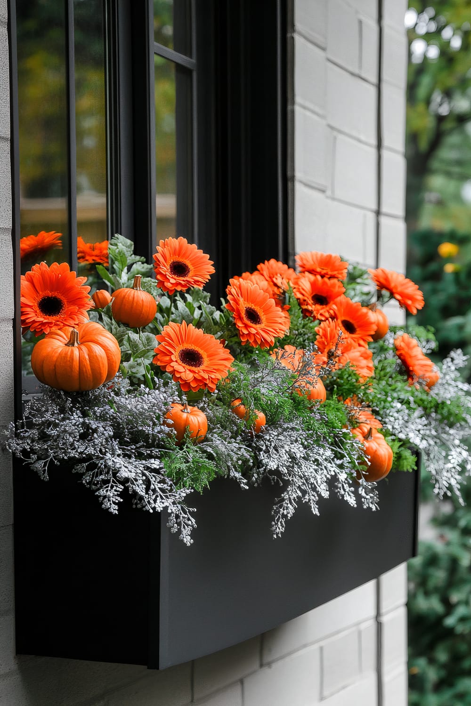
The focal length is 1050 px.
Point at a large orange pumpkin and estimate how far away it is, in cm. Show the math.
Location: (76, 358)
Edges: (31, 365), (120, 350)
Span in the image = √((120 − 31)² + (365 − 350)²) = 90 px
Actual span ≈ 11.8 cm
Distance from the camera = focal length × actual span / span in the image = 1050 × 11.8 / 90 = 137.7 cm
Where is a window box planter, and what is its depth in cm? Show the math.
Location: (181, 581)
Edges: (17, 587), (415, 542)
Span in the image = √((415 − 17)² + (587 − 542)²) = 401 px
Actual span ≈ 54.5 cm
Distance from the camera = focal length × actual span / span in the image = 1050 × 54.5 / 401 = 142.7 cm
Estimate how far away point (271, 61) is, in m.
1.98
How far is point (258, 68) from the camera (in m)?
1.99
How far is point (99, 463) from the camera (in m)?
1.37
